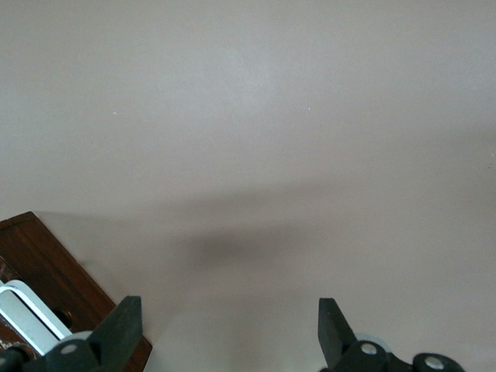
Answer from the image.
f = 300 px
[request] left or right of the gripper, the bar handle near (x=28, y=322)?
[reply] It's left for the bar handle near (x=28, y=322).
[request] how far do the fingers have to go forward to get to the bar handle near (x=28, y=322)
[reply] 22.5 cm or so.
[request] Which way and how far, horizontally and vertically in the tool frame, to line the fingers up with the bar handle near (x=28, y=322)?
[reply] Go 29.2 cm left and 16.8 cm down.
